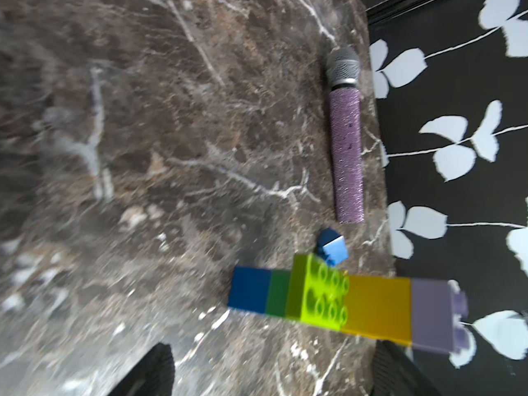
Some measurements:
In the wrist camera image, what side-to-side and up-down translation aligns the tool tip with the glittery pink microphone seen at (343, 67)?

Right by 4.2 inches; up by 2.5 inches

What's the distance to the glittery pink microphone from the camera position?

15.5 inches

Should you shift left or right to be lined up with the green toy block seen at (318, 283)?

Right

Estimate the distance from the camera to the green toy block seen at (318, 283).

5.8 inches

